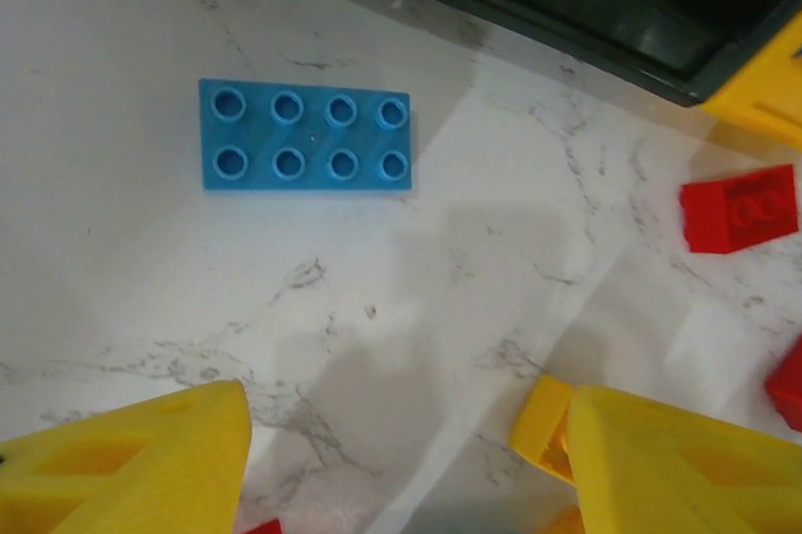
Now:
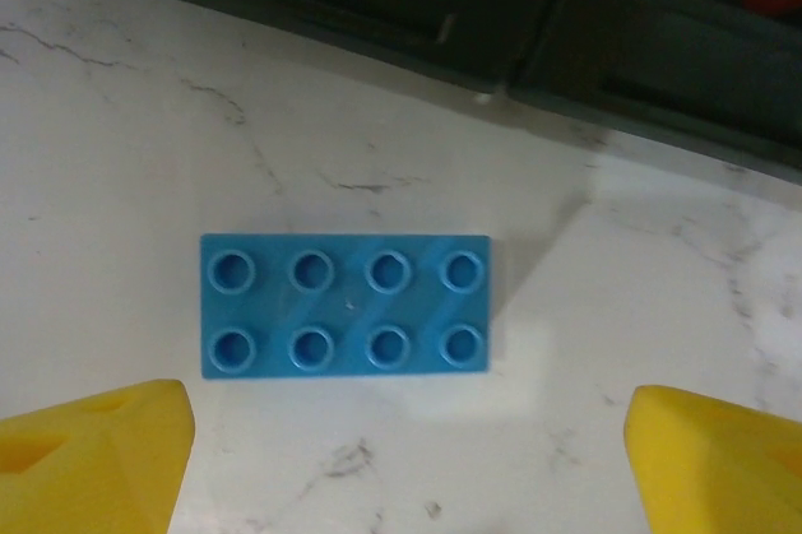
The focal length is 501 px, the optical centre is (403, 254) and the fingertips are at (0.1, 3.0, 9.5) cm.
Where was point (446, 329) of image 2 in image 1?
[383, 154]
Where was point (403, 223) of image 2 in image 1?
[348, 83]
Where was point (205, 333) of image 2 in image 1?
[207, 152]
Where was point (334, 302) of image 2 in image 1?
[301, 135]
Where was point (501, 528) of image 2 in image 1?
[420, 325]
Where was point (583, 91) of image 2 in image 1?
out of view
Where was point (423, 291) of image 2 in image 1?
[365, 129]
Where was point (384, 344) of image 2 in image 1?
[340, 163]
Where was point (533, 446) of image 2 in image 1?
[440, 264]
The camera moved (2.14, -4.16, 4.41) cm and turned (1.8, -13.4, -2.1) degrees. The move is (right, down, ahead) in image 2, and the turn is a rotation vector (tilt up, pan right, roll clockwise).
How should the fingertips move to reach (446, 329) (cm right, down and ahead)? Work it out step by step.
Same point in image 1: (383, 154)
Lens distortion: small
Without the rotation = (383, 154) rotated by (-1.8, 13.4, 2.1) degrees = (505, 170)
Shift in y = 170 − 329 = -159 px
Pixels from centre = 170 − 254 = -84 px
Depth = (focal length × move down − pixels from centre × move ahead) / shift = (501 × (-4.16) − (-84) × 4.41) / (-159) = (-2084.16 − (-370.44)) / (-159) = -1713.72 / (-159) = 10.8 cm
Right of the camera = (x − centre x) × depth / focal length = (446 − 403) × 10.8 / 501 = 0.9 cm
Down from the camera = (y − centre y) × depth / focal length = (329 − 254) × 10.8 / 501 = 1.6 cm
Offset = (right, down, depth) − fingertips = (0.9, 1.6, 10.8) − (0.1, 3.0, 9.5) = (0.8, -1.4, 1.3) cm
If I closed now, would that point be between the fingertips? no
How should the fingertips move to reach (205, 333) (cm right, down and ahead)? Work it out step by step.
Same point in image 1: (207, 152)
Lens distortion: small
Without the rotation = (207, 152) rotated by (-1.8, 13.4, 2.1) degrees = (337, 169)
Shift in y = 169 − 333 = -164 px
Pixels from centre = 169 − 254 = -85 px
Depth = (focal length × move down − pixels from centre × move ahead) / shift = (501 × (-4.16) − (-85) × 4.41) / (-164) = (-2084.16 − (-374.85)) / (-164) = -1709.31 / (-164) = 10.4 cm
Right of the camera = (x − centre x) × depth / focal length = (205 − 403) × 10.4 / 501 = -4.1 cm
Down from the camera = (y − centre y) × depth / focal length = (333 − 254) × 10.4 / 501 = 1.6 cm
Offset = (right, down, depth) − fingertips = (-4.1, 1.6, 10.4) − (0.1, 3.0, 9.5) = (-4.2, -1.4, 0.9) cm
If I closed now, would that point be between the fingertips? maybe
